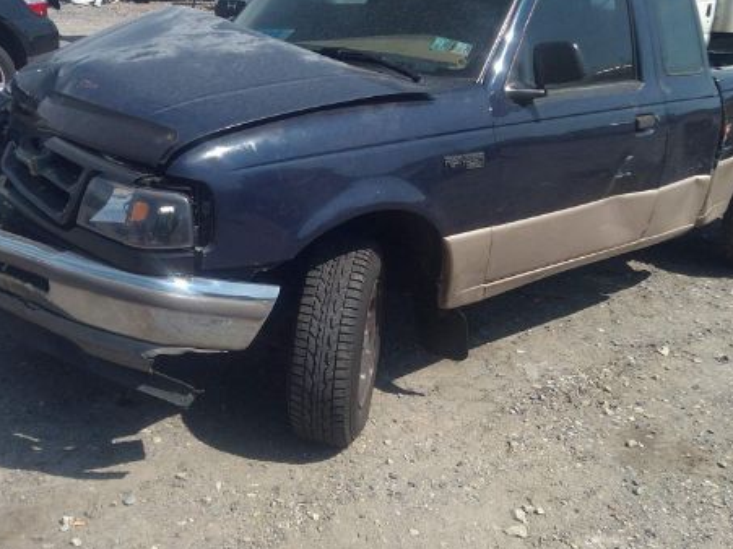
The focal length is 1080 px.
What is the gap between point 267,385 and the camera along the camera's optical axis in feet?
15.2

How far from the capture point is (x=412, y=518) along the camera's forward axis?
12.4 feet

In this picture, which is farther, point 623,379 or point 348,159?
point 623,379

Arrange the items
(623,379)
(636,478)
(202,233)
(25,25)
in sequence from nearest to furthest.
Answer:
(202,233) → (636,478) → (623,379) → (25,25)

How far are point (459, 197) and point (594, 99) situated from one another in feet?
3.37

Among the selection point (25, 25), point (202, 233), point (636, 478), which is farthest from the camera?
point (25, 25)

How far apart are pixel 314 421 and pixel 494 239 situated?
3.65 ft

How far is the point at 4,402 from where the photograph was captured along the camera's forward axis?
4.20 meters

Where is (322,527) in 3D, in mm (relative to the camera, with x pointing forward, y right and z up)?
(3664, -150, -842)

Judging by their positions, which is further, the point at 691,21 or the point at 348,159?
the point at 691,21

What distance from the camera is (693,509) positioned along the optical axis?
13.2 feet

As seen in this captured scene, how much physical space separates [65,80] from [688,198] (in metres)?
3.23

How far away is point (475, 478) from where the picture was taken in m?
4.07

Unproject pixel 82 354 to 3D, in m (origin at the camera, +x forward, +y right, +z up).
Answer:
(3.72, -0.99, -0.28)

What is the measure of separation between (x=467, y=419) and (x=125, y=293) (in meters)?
1.70

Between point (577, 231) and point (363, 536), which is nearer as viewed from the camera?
point (363, 536)

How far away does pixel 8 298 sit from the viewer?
3.76 m

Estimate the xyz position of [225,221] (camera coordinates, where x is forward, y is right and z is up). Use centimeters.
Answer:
(351, -46, 17)

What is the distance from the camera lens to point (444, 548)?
3.63 metres

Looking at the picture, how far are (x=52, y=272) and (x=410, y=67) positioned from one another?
1755 millimetres

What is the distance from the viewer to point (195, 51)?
4.13m

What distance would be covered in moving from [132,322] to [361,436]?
120 centimetres

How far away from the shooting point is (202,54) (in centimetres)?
409
